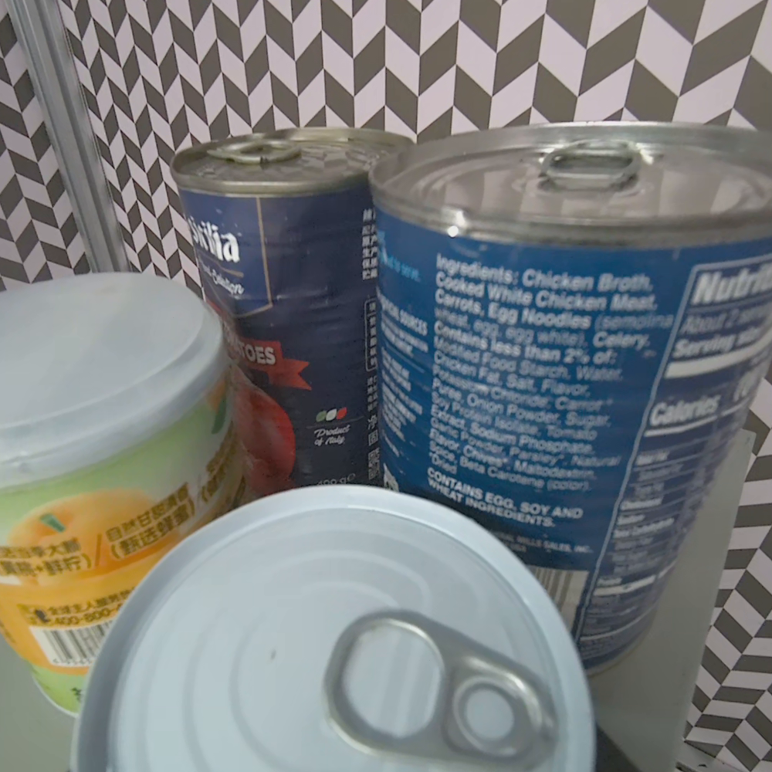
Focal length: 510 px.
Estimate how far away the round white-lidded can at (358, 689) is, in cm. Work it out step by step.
Physical span ~ 7.5 cm
Opposite edges: (88, 689), (587, 689)
Span in pixels = 587 - 88 = 499 px
Depth = focal length * physical span / span in pixels = 510 * 7.5 / 499 = 7.7 cm
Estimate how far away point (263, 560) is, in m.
0.10
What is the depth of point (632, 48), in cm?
26.9
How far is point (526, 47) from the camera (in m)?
0.29
